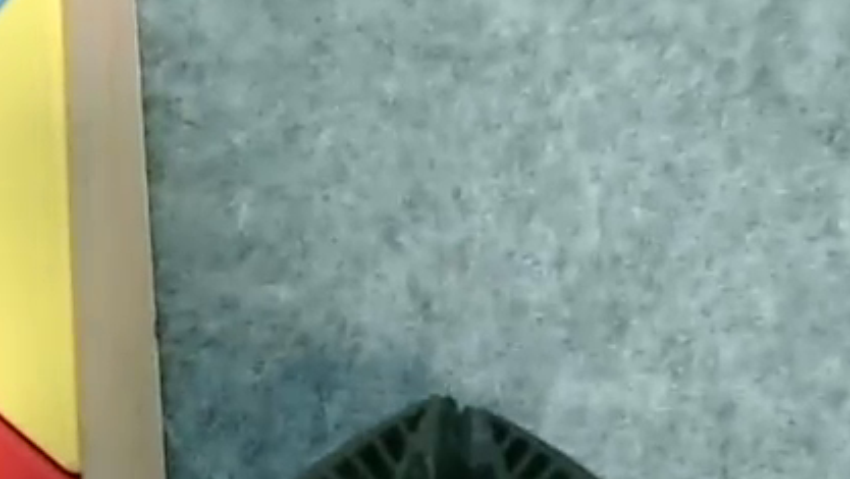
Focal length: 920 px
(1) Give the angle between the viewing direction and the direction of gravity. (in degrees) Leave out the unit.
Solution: 20
